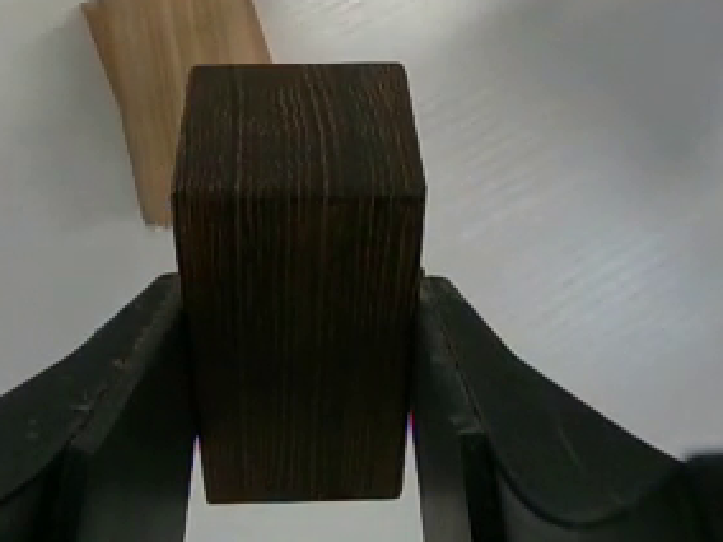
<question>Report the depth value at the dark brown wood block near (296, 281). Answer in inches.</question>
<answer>Around 4.8 in.</answer>
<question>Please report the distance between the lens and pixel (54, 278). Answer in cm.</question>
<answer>Roughly 32.8 cm.</answer>
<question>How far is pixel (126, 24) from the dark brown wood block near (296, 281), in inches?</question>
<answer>They're about 7.9 in apart.</answer>
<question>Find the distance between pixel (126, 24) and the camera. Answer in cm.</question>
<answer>Depth: 29.6 cm.</answer>
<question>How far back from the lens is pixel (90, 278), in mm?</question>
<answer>Roughly 330 mm from the viewpoint.</answer>
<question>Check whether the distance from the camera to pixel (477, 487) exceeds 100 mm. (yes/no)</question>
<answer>No</answer>
